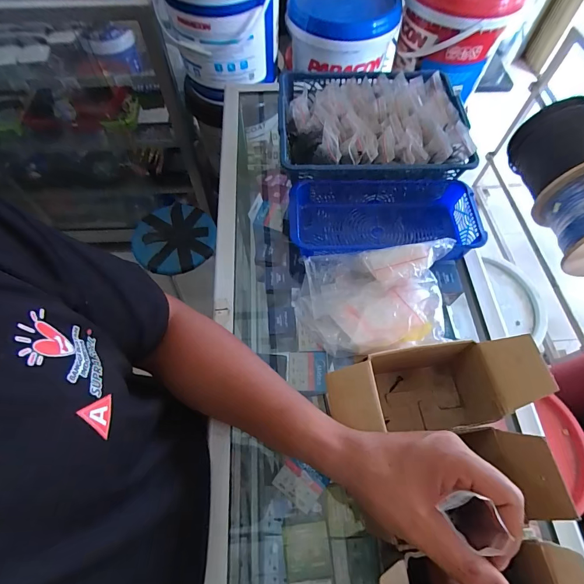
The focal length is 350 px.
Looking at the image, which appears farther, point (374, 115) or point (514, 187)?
point (514, 187)

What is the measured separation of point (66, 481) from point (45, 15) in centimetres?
149.6

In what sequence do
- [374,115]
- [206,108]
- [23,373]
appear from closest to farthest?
[23,373]
[374,115]
[206,108]

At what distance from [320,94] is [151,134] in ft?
4.34

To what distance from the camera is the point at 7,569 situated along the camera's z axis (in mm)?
170

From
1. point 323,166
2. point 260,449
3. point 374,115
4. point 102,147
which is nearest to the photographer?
point 323,166

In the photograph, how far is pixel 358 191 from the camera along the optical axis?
21.38 inches

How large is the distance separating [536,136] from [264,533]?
162.4 cm

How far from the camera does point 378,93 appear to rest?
60.1 centimetres

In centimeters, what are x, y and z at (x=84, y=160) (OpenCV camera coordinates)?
(-87.8, -55.7, 147.5)

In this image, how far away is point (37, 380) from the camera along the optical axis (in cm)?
20.5

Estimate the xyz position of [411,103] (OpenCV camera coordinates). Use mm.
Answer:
(194, -305, 563)

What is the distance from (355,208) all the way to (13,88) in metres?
1.53

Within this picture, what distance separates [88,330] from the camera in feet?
0.87

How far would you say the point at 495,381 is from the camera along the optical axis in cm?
35.4

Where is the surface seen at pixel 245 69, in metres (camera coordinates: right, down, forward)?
(-0.122, -0.577, 0.903)

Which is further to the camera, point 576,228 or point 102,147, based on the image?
point 102,147

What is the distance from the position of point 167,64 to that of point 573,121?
4.738 feet

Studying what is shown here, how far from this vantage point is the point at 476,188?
6.391 ft

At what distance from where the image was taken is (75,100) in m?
1.28

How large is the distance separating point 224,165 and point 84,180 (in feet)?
2.80

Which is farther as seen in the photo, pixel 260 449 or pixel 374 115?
pixel 260 449

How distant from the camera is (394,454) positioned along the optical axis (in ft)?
0.86
